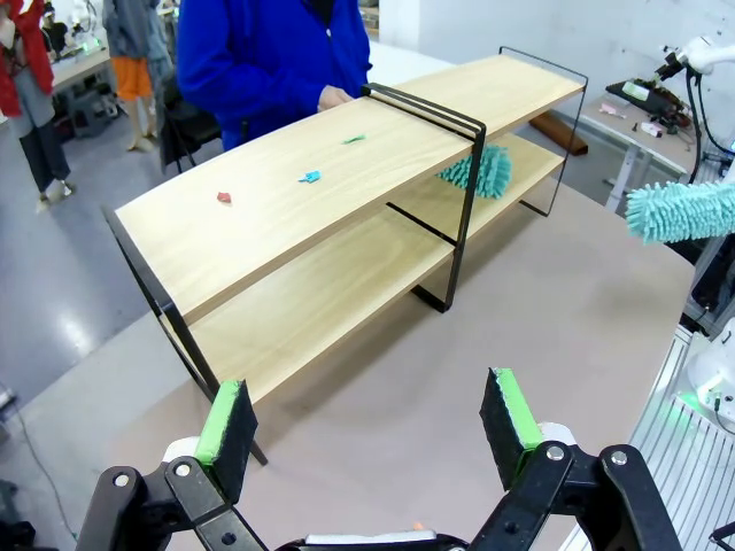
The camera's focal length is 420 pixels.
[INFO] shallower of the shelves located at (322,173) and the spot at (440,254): shelves located at (322,173)
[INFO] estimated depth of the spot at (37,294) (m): 1.888
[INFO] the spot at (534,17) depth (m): 2.740
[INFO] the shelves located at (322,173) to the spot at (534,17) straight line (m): 3.392
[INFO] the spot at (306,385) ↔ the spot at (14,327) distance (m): 2.164
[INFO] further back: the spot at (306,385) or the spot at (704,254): spot at (704,254)
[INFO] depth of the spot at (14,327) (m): 1.717
